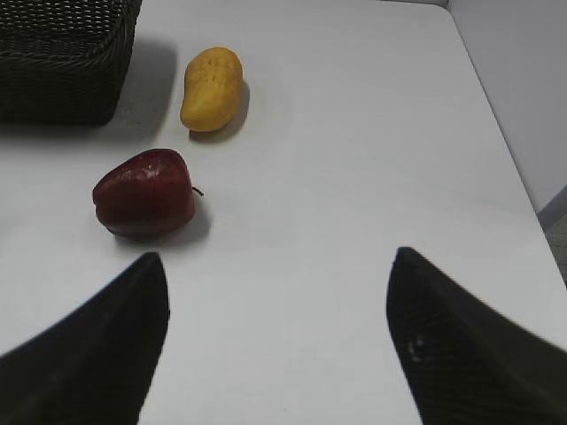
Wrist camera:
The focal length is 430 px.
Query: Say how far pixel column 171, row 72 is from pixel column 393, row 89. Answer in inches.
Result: Roughly 10.6 inches.
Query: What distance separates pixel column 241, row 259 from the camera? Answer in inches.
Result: I'd estimate 14.8 inches.
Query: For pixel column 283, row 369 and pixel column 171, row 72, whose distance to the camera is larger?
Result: It would be pixel column 171, row 72.
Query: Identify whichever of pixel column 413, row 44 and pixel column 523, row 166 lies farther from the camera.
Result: Farther: pixel column 413, row 44
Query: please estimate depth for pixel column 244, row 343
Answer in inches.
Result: 13.1 inches.
